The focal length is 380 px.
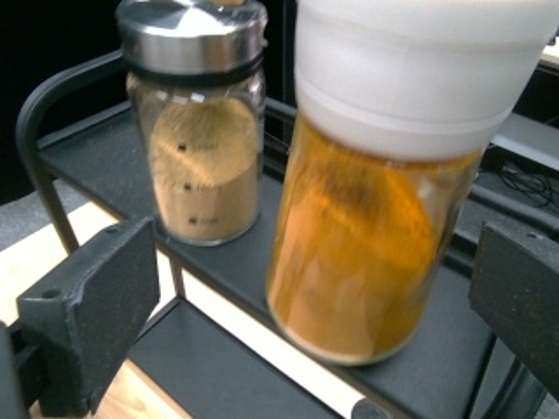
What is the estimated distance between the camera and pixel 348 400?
0.425 meters

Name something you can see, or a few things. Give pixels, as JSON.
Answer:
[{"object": "orange jar", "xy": [365, 254]}]

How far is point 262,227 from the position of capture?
0.270 m

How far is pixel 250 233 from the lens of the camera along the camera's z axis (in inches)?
10.46

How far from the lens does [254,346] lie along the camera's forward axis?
462 mm

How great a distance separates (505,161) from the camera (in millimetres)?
2175
